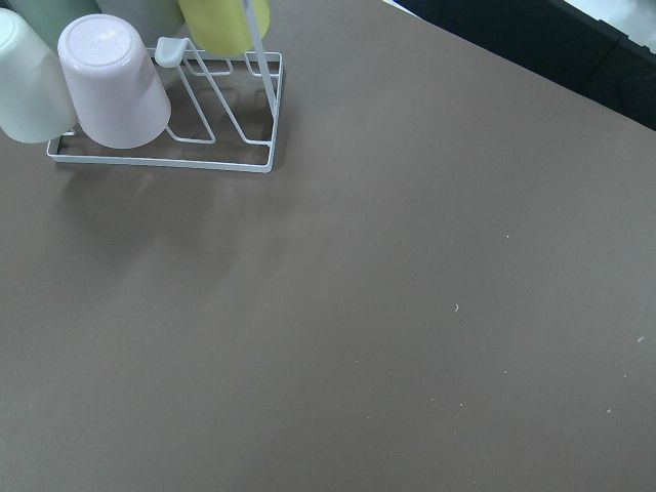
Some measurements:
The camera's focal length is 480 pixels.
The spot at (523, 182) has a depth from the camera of 0.469 m.
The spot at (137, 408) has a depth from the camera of 0.425 m.
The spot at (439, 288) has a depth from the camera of 0.445 m.
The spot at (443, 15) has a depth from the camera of 0.570 m.
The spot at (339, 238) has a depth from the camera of 0.460 m.
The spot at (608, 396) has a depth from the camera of 0.416 m.
